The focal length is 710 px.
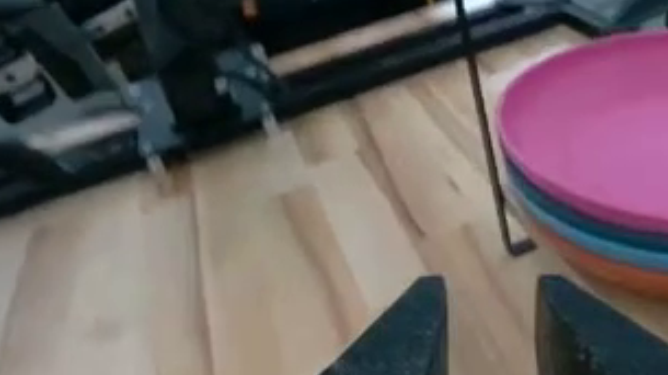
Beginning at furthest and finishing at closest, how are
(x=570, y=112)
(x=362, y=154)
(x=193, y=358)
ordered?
(x=362, y=154)
(x=193, y=358)
(x=570, y=112)

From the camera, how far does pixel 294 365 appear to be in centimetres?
39.7

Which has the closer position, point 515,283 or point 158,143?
point 515,283

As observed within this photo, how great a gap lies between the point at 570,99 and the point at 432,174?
0.548 feet

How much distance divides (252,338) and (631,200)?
0.23 m

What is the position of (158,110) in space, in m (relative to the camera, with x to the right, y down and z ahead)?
(-0.162, -0.073, 0.702)

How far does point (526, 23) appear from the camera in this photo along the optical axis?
2.252 feet

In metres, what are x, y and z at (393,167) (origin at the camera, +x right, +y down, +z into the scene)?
(0.047, -0.015, 0.548)

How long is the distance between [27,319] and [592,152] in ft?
1.27

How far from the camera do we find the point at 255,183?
0.59 m

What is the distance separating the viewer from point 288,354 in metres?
0.41

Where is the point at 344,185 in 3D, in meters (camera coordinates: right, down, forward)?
(0.011, -0.002, 0.546)

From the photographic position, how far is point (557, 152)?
1.134 ft

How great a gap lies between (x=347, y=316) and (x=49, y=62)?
23.0cm

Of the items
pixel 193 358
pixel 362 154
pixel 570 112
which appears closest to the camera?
pixel 570 112

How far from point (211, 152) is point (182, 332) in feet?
0.80

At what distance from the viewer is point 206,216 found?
1.856 feet

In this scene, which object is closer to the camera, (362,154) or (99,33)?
(99,33)

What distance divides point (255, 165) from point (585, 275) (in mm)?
361

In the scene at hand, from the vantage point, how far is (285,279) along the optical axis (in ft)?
1.53

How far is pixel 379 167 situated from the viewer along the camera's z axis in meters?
0.55

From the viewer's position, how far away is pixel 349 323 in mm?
413

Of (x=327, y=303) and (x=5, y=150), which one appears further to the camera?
(x=5, y=150)
